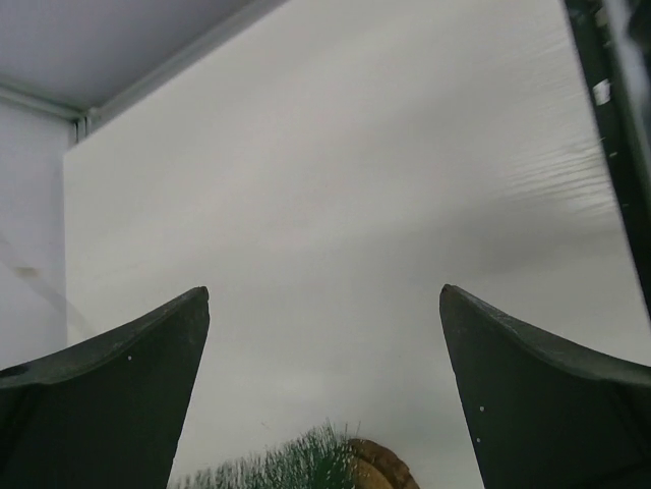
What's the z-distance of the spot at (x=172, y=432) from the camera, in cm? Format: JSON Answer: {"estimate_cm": 11.4}
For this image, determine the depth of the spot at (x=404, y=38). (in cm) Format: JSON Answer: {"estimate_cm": 33.2}
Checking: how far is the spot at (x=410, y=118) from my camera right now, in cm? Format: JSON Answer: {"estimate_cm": 32.4}
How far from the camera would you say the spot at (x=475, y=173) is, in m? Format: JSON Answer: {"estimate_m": 0.293}
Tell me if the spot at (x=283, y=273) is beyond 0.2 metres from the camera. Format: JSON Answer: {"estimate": true}
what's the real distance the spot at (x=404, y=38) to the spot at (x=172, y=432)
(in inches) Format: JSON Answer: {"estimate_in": 13.1}
